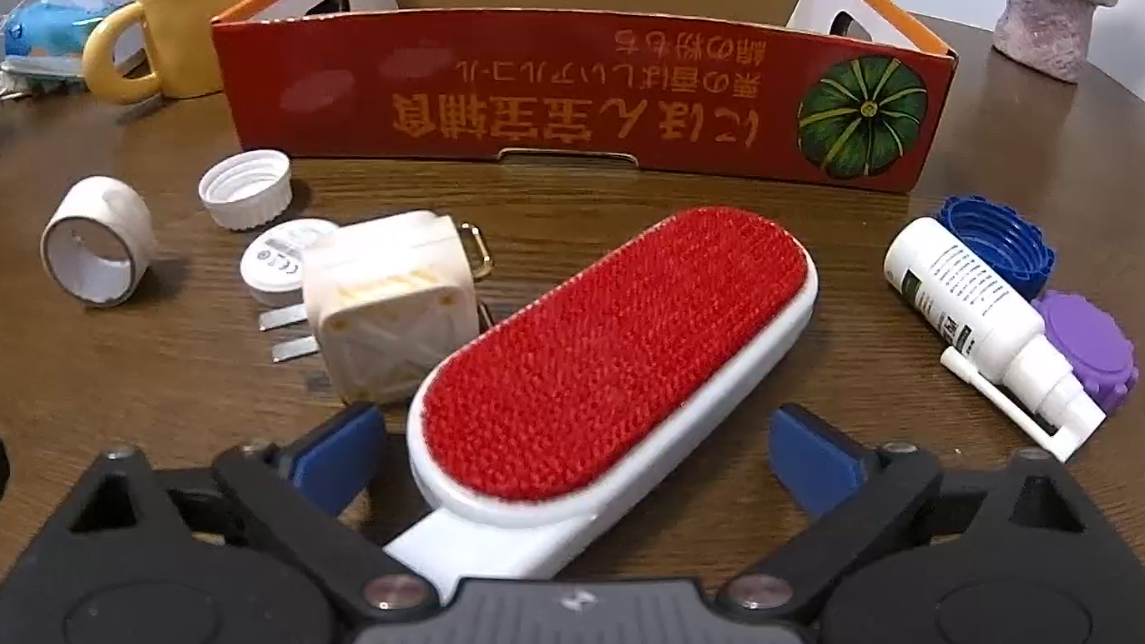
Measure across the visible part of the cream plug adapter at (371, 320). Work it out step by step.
Actual size ≈ 5.3 cm
Opposite edges: (333, 384), (437, 214)
Size in pixels = √((437 - 333)² + (384 - 214)²) = 199 px
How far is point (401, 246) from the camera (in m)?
0.154
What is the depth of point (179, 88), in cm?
33.0
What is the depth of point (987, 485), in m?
0.072
